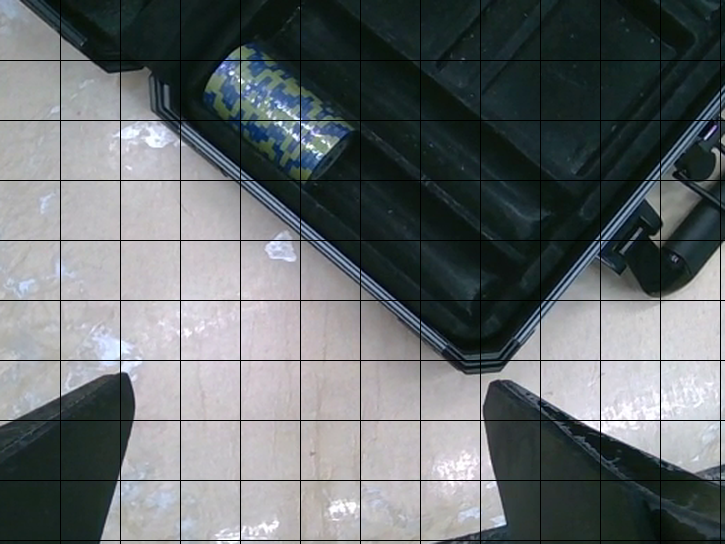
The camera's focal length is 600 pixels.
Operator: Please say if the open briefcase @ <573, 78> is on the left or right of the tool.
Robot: right
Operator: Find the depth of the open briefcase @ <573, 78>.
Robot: 31.9 centimetres
